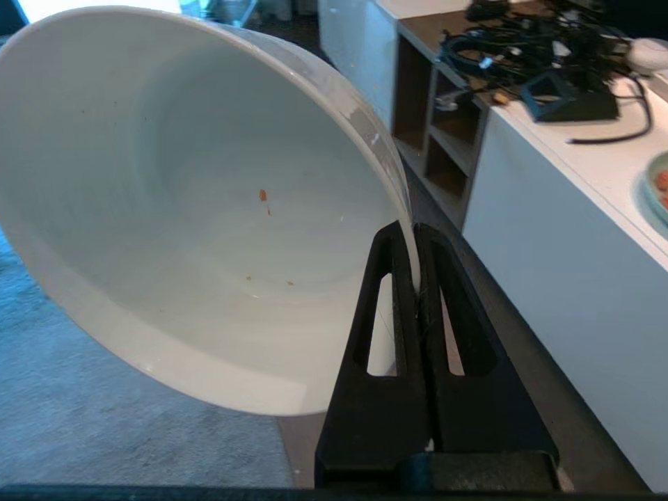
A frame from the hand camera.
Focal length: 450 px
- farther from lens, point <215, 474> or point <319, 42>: point <319, 42>
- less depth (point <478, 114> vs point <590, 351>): point <590, 351>
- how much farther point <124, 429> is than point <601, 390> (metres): 0.172
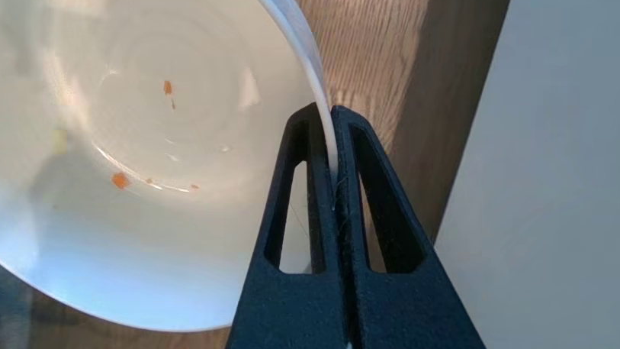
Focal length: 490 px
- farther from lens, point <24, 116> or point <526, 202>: point <526, 202>
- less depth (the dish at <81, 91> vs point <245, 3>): point <245, 3>
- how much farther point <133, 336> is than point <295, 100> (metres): 0.530
